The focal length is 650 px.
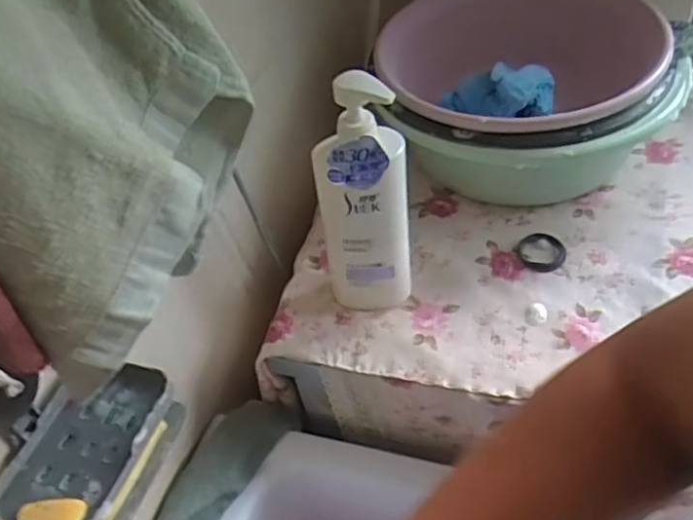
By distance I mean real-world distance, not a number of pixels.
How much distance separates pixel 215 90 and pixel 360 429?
17.48 inches

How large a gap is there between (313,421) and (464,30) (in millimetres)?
615

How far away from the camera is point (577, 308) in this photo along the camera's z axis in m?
0.689

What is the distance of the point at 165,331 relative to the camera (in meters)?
0.691

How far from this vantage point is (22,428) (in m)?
0.483

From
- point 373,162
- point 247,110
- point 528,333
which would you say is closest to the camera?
point 247,110

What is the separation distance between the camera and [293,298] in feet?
2.419

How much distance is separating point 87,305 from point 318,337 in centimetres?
33.8

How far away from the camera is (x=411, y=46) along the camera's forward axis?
3.417 ft

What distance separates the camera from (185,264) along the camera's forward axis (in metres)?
0.522

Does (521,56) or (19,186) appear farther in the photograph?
(521,56)

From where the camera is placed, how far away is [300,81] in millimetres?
1008

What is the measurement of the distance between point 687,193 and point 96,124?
694mm

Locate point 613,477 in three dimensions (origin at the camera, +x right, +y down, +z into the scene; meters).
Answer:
(0.129, 0.105, 0.307)

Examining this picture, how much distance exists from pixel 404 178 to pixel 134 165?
0.292 m

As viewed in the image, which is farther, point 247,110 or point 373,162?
point 373,162

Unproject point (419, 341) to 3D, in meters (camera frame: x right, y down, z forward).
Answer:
(0.077, 0.086, 0.678)

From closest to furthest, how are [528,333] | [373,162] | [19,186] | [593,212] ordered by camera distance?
[19,186]
[373,162]
[528,333]
[593,212]

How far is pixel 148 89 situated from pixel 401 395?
394 millimetres

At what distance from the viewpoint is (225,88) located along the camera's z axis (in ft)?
1.458

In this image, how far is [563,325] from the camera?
675mm

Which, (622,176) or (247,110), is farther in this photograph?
(622,176)

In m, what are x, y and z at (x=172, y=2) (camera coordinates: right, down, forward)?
(-0.106, -0.157, 0.398)
